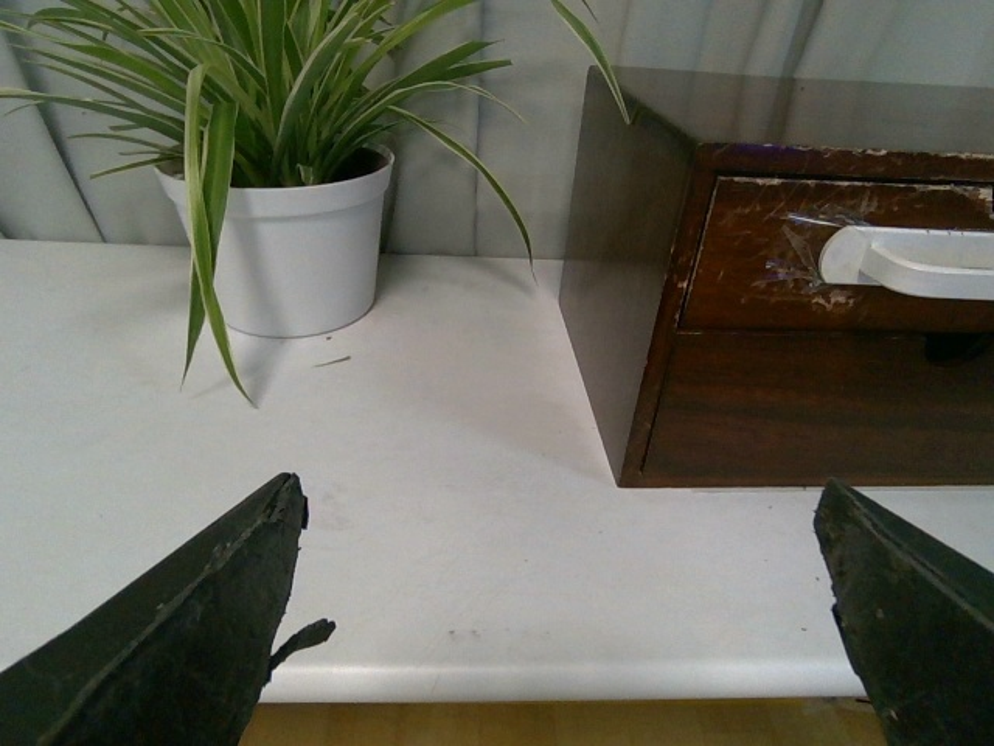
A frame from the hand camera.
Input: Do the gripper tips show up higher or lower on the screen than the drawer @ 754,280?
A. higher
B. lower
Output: B
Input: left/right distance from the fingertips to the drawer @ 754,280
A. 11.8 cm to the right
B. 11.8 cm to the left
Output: A
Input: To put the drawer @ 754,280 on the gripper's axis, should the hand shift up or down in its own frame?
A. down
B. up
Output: A
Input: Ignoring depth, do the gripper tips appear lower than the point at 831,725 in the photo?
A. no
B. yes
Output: A
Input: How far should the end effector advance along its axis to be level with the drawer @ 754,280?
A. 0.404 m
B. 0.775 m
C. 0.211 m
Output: C
